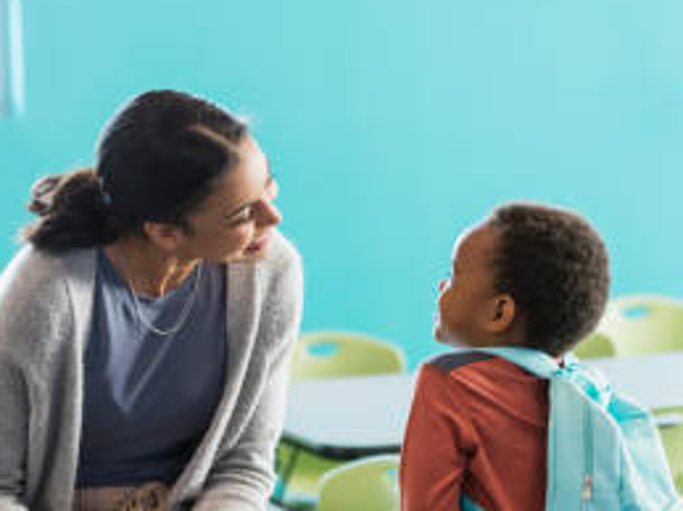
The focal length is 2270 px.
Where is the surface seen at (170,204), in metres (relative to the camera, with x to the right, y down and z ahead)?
(-0.22, -0.07, 2.96)

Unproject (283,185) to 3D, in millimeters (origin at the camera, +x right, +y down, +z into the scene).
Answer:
(-181, -218, 7144)

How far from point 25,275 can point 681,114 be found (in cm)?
487

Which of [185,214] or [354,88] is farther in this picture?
[354,88]

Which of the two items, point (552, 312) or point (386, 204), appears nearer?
point (552, 312)

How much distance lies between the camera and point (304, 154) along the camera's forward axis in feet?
23.5

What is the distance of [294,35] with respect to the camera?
7.10 m

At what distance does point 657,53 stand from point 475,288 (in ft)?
15.7

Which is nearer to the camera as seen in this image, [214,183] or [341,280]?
[214,183]

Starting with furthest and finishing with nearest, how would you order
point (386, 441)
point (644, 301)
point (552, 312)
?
point (644, 301), point (386, 441), point (552, 312)

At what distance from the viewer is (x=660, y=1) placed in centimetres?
749

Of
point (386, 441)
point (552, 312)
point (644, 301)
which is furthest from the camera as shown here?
point (644, 301)

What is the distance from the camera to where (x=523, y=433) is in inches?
110

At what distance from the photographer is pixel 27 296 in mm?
2919

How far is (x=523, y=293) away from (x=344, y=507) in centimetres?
130

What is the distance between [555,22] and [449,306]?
4646 millimetres

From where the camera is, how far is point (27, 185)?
269 inches

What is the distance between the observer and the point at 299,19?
23.3 feet

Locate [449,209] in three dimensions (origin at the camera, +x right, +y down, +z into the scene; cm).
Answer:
(35, -15, 731)

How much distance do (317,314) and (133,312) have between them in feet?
13.7

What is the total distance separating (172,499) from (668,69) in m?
4.72

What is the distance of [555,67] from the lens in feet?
24.3

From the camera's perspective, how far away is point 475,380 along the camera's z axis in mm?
2798
